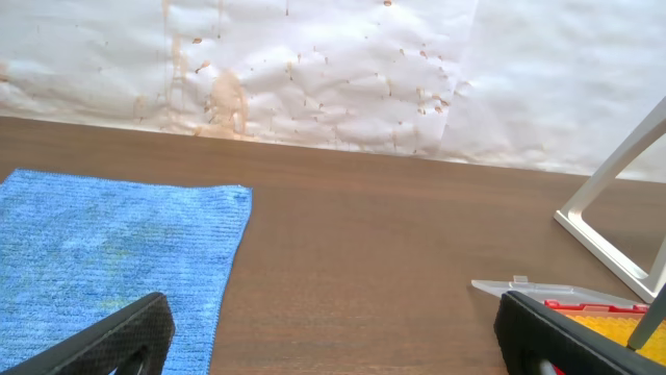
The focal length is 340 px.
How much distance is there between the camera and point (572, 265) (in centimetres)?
41.2

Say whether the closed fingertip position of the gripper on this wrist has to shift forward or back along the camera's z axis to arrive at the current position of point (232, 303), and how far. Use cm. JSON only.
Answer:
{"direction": "forward", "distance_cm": 20.1}

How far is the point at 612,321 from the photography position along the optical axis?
0.868ft

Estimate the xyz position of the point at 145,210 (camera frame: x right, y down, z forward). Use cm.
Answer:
(-21.0, 2.6, 38.9)

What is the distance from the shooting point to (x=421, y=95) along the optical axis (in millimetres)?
589

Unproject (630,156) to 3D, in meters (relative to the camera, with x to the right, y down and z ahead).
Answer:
(0.374, -0.039, 0.412)

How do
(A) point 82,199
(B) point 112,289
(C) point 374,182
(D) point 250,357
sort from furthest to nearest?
(C) point 374,182 > (A) point 82,199 > (B) point 112,289 > (D) point 250,357

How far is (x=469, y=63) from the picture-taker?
570 mm

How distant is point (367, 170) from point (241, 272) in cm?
30.1

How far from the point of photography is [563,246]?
0.446m

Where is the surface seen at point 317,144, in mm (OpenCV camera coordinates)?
(-16, -82, 622)

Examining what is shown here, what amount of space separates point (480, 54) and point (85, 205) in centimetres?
61.5

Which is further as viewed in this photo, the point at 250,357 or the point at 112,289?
the point at 112,289

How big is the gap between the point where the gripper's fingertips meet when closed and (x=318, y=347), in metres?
0.199

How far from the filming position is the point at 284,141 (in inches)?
24.25

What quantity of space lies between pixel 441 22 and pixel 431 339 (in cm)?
47.7

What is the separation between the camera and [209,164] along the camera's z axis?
51.6 cm

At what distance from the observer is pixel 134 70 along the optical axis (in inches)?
21.46

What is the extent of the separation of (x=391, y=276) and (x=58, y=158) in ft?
1.569

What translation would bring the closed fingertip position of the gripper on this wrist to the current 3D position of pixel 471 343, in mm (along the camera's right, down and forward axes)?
(128, 100, 199)

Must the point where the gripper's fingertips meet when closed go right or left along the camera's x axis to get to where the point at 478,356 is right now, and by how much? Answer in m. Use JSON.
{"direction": "right", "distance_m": 0.129}

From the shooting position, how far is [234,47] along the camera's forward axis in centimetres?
54.0

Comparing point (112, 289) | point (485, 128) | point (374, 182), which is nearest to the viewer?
point (112, 289)

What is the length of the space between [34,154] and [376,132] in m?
0.526

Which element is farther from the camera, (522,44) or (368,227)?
(522,44)

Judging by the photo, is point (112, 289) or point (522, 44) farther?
point (522, 44)

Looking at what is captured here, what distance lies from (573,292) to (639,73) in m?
0.486
